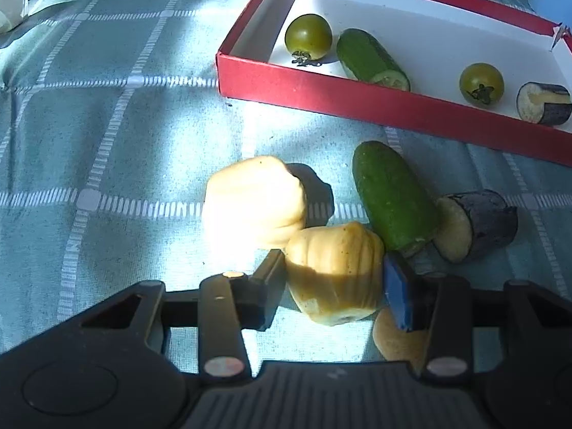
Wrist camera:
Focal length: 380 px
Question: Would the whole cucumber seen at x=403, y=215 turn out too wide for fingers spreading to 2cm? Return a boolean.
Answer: true

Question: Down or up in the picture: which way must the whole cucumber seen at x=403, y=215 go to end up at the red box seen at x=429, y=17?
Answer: up

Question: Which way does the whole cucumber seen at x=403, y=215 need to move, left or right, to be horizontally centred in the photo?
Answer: left

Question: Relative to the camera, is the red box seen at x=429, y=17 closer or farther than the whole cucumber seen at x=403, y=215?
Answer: farther

